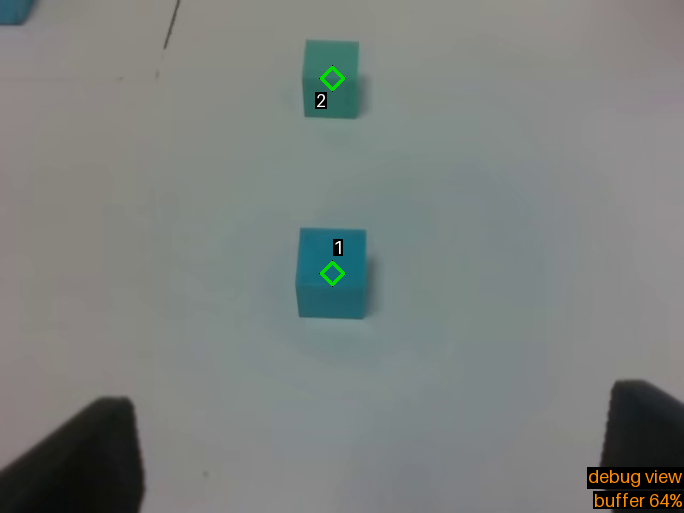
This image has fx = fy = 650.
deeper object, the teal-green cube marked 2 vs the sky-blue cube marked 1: The teal-green cube
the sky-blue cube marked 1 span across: 41 millimetres
